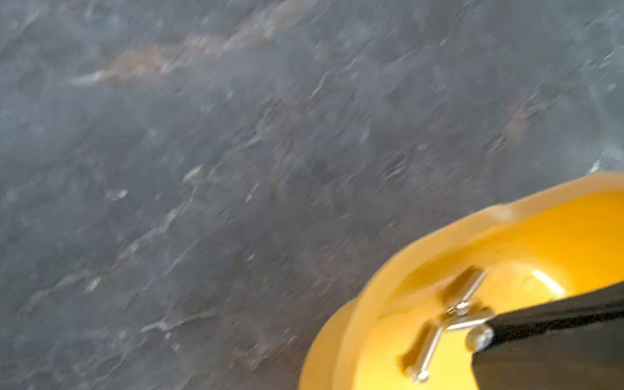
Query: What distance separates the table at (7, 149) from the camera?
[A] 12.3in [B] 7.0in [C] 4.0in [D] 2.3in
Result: [B]
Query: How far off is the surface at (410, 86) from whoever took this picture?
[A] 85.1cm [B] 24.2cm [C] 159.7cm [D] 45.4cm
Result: [B]
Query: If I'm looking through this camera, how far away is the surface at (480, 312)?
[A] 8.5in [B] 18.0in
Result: [A]
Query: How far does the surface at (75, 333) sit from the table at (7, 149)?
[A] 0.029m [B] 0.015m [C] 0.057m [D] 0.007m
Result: [C]
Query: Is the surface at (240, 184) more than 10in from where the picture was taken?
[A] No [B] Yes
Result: [A]
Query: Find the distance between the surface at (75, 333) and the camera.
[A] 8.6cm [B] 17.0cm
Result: [B]
